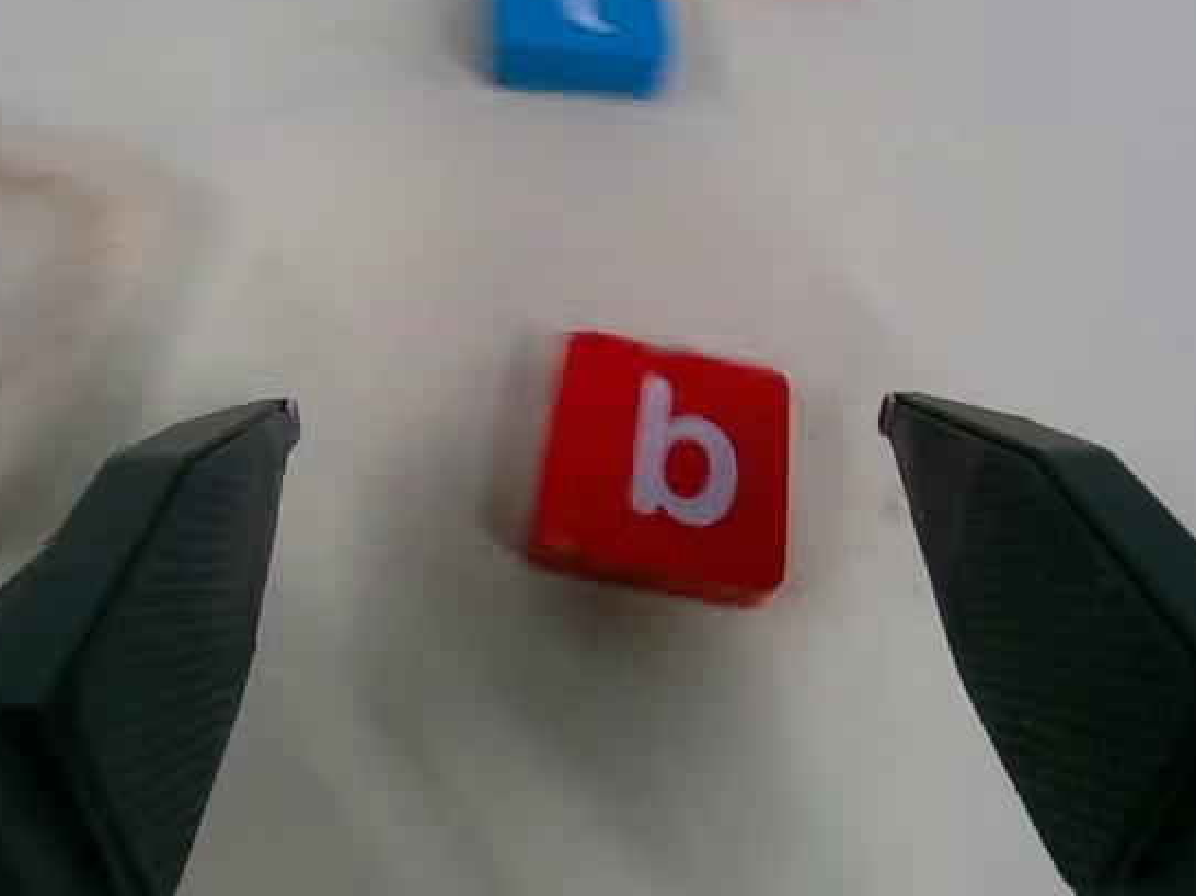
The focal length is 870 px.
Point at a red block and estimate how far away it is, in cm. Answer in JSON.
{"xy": [662, 491], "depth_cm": 11.2}
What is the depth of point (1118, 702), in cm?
6.4
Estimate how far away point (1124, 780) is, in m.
0.06
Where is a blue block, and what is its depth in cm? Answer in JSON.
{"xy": [579, 9], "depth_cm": 15.7}
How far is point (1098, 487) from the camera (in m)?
0.07
